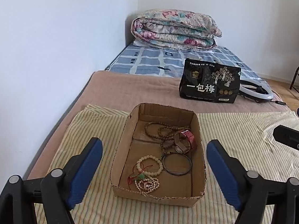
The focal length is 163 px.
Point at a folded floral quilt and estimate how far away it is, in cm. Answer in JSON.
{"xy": [176, 29], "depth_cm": 121.0}
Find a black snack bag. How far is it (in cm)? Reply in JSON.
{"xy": [210, 84], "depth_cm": 58.9}
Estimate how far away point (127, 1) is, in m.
1.123
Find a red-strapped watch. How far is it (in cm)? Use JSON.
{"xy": [186, 138], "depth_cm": 35.7}
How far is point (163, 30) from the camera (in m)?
1.217
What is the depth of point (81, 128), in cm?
42.0
